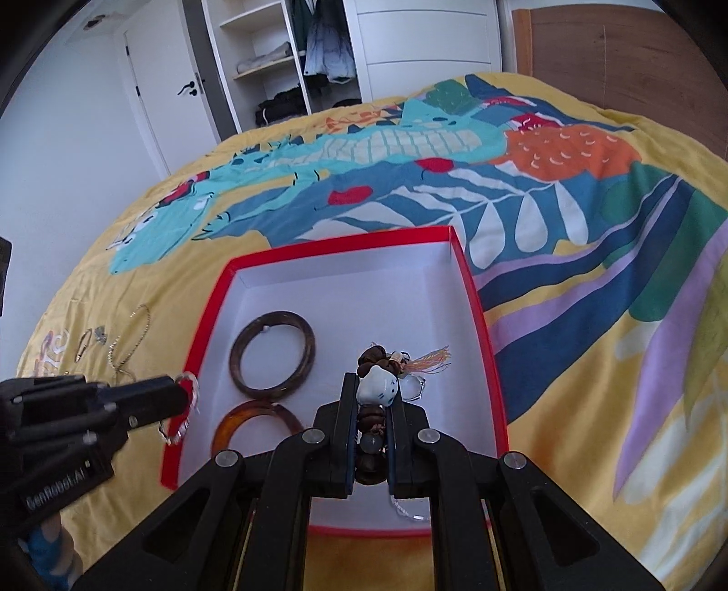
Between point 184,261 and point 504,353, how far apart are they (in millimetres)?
396

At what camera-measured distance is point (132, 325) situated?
26.7cm

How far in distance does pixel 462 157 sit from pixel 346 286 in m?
0.314

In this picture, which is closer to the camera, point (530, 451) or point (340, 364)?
point (530, 451)

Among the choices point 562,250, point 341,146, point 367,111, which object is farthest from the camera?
point 367,111

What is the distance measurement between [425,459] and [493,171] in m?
0.387

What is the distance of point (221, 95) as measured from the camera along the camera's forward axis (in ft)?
3.955

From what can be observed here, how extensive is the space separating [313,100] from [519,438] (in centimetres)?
163.0

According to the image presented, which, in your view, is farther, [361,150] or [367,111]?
[367,111]

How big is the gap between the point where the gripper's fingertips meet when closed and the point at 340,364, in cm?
6.5

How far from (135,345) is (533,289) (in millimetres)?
409

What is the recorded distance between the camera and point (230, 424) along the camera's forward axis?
0.170m

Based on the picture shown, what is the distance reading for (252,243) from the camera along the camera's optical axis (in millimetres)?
305

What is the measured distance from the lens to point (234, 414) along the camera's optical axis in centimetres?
17.2

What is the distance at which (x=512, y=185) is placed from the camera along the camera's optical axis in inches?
11.81

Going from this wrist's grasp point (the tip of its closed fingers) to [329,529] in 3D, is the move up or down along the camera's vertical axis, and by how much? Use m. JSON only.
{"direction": "down", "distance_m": 0.069}

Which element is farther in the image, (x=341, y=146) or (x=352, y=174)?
(x=341, y=146)

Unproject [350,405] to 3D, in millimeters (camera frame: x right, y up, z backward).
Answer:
(-7, -33, -94)

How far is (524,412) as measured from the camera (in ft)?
0.452

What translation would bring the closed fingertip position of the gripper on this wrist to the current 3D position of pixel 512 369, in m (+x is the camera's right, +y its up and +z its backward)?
(0.086, 0.000, -0.026)

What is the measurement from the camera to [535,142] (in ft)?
1.086

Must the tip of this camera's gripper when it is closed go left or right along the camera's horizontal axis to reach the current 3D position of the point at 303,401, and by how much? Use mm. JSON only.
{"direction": "left", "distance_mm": 46}

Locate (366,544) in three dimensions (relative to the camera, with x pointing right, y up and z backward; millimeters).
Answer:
(-2, -126, -112)

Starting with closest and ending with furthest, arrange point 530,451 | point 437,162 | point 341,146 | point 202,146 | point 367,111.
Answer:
point 530,451, point 437,162, point 341,146, point 367,111, point 202,146

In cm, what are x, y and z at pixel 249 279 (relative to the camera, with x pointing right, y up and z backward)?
(-11.5, 3.0, -24.9)

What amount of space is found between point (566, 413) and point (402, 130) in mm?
604

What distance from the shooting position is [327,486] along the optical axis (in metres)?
0.065
